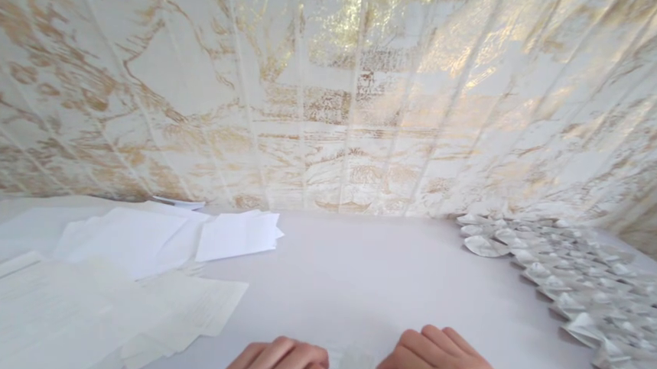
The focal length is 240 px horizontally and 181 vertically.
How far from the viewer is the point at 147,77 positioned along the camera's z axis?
11.98 inches

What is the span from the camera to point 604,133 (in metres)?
0.33

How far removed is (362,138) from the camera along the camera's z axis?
33.9 centimetres

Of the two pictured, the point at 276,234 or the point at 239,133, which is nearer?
the point at 239,133

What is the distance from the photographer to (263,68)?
0.912 feet

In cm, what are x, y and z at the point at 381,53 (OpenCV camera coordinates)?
(5.8, -19.1, 24.9)

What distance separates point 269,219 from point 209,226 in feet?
0.30

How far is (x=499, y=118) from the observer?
0.31 m

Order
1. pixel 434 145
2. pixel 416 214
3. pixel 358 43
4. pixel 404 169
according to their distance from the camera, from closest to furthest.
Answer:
pixel 358 43, pixel 434 145, pixel 404 169, pixel 416 214

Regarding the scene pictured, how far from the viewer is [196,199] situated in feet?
1.56

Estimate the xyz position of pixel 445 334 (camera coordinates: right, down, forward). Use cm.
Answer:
(11.3, 19.2, 22.7)

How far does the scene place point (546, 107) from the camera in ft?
0.96

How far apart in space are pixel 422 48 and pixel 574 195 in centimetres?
49.9

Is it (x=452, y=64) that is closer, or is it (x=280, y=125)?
(x=452, y=64)

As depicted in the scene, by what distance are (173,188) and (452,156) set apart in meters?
0.47

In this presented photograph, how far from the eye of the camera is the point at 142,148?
38.4 cm

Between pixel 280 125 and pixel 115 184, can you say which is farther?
pixel 115 184

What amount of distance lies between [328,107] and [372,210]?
0.912ft

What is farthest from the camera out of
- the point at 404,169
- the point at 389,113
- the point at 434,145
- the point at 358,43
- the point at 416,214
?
the point at 416,214

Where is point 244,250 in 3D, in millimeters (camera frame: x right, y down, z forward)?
(-121, 130, 384)

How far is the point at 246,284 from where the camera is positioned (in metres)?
0.33

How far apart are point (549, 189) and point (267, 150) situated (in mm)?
530

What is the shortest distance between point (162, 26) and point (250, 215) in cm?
34.8
